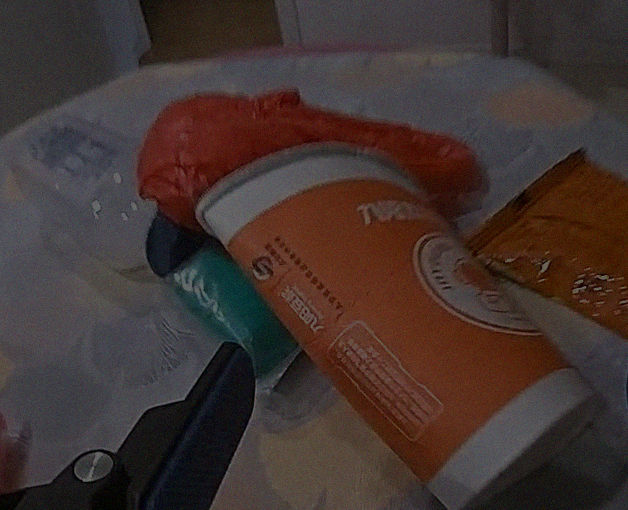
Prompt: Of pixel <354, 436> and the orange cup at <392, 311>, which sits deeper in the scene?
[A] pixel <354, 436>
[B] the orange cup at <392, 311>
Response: A

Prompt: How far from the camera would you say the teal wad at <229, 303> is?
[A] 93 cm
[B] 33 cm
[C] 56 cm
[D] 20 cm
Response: D

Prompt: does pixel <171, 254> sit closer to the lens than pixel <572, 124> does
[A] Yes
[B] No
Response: A

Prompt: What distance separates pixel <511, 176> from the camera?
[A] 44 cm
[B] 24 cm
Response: B

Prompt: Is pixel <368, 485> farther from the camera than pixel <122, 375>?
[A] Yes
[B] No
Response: B

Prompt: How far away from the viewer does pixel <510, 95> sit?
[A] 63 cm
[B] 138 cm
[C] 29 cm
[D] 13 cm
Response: C

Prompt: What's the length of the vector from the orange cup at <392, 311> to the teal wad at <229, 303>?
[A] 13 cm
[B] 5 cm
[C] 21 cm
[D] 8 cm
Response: D

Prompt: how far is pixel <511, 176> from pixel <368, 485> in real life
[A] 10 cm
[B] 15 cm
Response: B

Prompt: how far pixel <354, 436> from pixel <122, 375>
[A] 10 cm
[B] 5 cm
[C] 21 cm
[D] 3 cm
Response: A

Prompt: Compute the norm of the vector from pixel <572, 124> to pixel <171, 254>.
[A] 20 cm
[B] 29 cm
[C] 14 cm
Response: A

